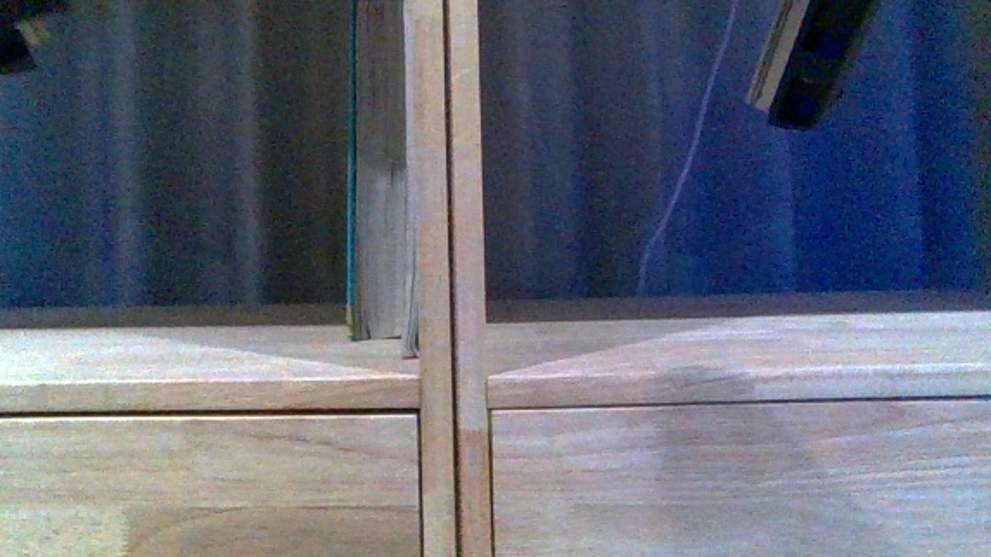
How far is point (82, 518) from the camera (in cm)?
38.6
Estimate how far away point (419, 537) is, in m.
0.384
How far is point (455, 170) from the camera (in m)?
0.399
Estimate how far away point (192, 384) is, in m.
0.392
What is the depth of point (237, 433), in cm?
38.3
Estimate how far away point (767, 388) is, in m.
0.386
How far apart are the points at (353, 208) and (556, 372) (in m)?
0.187
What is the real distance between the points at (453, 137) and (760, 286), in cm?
53.5
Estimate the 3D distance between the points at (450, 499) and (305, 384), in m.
0.107
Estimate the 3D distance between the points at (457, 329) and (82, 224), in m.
0.752
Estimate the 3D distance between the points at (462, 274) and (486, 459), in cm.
10.8
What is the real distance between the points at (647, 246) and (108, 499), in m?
0.565
